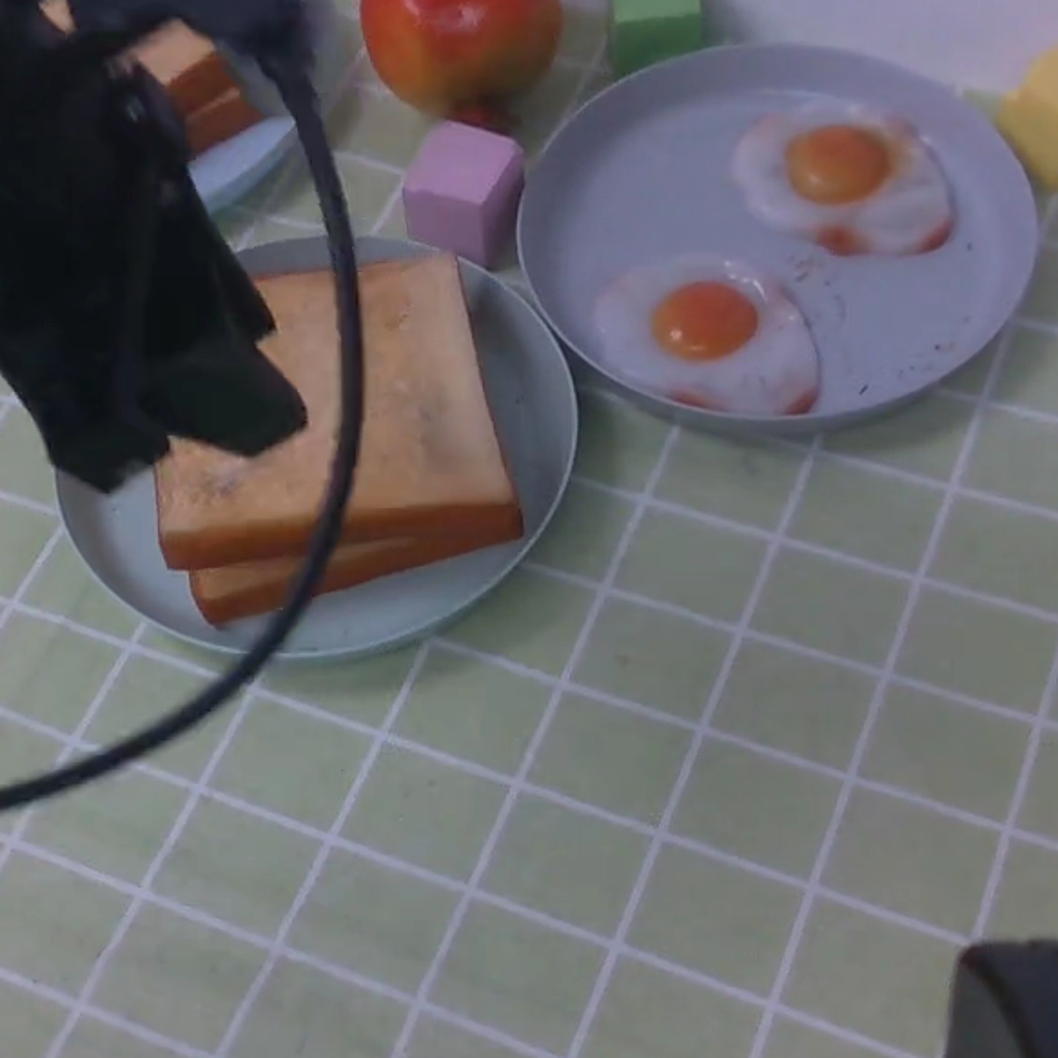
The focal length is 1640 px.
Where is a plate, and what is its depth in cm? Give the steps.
Location: (632, 200)
Edges: (519, 240), (1038, 240)
Apparent size = 1038 - 519 = 519 px
Physical size ≈ 18.7 cm
Distance from the camera = focal length · physical size / apparent size = 1640 · 18.7 / 519 = 59.1 cm
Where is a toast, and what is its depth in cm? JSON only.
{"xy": [431, 478], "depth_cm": 54.3}
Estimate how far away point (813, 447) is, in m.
0.579
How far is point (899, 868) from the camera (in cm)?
49.8
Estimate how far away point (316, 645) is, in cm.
56.1
